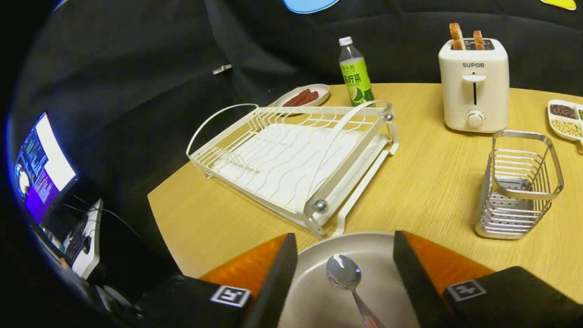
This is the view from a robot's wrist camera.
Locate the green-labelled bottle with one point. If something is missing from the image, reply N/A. (x=355, y=73)
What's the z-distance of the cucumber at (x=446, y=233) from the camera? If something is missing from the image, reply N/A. N/A
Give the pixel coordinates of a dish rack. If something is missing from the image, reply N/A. (x=294, y=161)
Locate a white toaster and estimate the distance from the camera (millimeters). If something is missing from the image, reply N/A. (x=473, y=84), 245 millimeters
